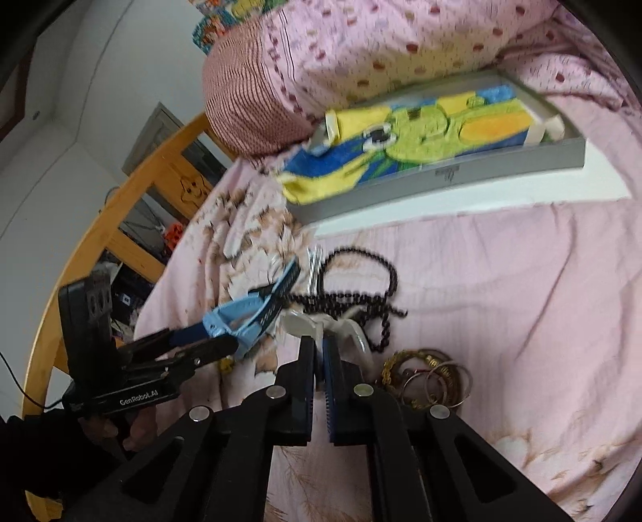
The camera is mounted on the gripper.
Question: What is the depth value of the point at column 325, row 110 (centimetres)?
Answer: 35.8 centimetres.

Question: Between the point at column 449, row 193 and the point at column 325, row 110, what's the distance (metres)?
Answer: 0.290 metres.

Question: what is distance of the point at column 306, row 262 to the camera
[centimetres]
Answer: 25.7 centimetres.

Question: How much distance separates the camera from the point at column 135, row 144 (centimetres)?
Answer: 124.1 centimetres.

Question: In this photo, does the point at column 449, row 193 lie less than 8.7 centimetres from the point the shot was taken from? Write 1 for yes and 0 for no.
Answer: 0

